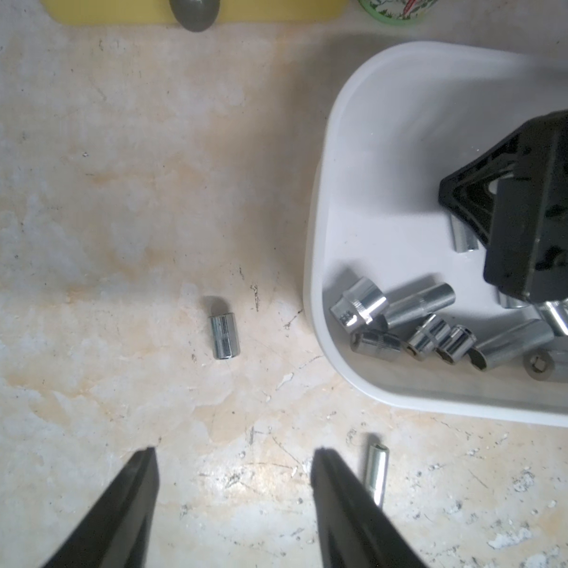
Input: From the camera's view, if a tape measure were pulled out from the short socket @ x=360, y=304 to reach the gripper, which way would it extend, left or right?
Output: Left.
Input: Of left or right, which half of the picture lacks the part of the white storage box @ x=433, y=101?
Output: Left.
